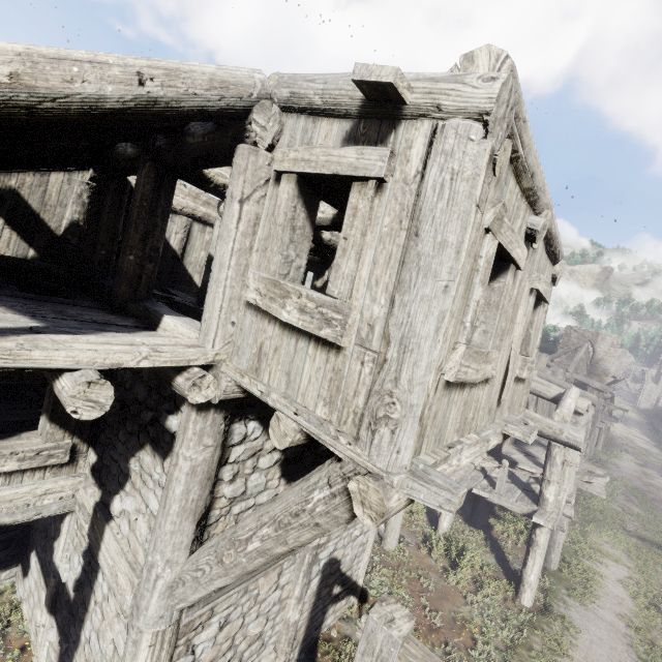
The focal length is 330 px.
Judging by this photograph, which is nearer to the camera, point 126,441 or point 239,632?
point 126,441

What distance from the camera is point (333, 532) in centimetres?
609

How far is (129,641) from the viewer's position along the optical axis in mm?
3686

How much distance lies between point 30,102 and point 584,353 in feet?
127

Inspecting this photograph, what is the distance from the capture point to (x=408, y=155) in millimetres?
2449

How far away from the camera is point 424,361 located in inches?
87.2

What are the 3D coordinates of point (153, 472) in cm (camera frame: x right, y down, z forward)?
(-215, 171, 402)

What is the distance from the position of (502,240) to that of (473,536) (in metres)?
11.7

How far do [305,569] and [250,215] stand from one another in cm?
564

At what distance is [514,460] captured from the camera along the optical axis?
11820 millimetres

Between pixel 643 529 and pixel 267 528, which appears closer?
pixel 267 528

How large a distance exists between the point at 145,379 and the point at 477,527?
1247cm

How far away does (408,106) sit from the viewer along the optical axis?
2.44 m

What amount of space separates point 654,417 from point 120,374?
74.2m

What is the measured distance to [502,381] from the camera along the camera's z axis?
434 centimetres

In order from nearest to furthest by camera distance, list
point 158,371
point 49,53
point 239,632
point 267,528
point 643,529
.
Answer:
1. point 49,53
2. point 267,528
3. point 158,371
4. point 239,632
5. point 643,529

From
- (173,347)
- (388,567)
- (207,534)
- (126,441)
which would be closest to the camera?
(173,347)

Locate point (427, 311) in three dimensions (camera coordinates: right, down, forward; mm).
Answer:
(642, -127, 2197)

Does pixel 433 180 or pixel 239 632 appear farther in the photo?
pixel 239 632

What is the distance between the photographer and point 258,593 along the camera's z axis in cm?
495

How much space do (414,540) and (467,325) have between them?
10.2m

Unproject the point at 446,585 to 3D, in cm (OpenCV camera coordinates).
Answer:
(310, 684, 888)

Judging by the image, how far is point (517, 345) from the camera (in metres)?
4.27
